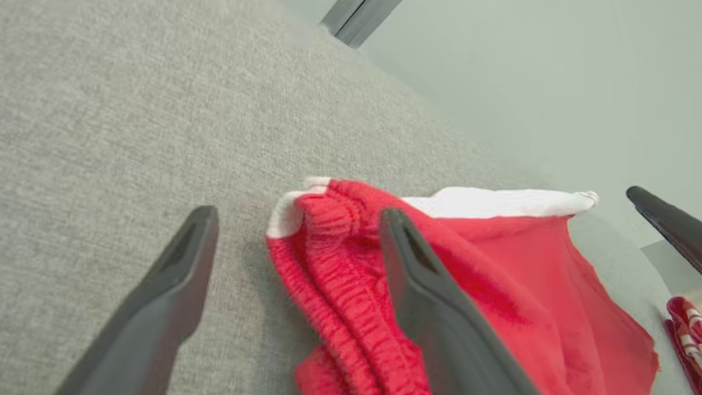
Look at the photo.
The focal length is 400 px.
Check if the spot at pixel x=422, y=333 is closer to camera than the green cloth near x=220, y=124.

The camera can't see the green cloth from here.

how far away is the spot at pixel x=599, y=68 from the camera in this shot

28.0 in.

Locate any garment and estimate the distance from the camera (inches).

x=524, y=310, 7.8 in

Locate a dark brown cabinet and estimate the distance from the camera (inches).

I can't spot any dark brown cabinet.

